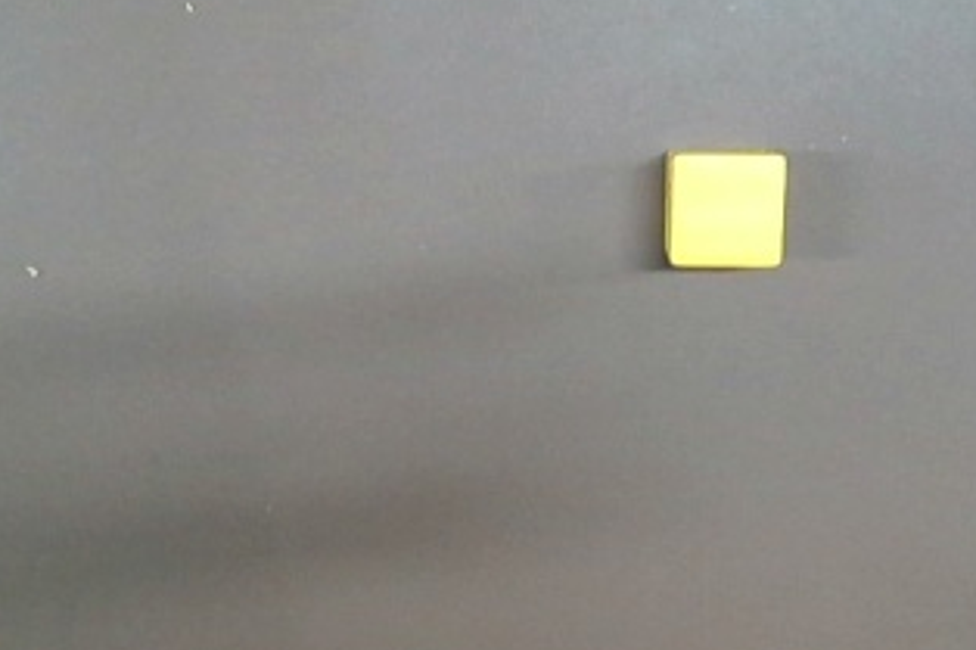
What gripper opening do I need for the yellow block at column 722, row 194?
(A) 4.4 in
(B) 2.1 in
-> (B) 2.1 in
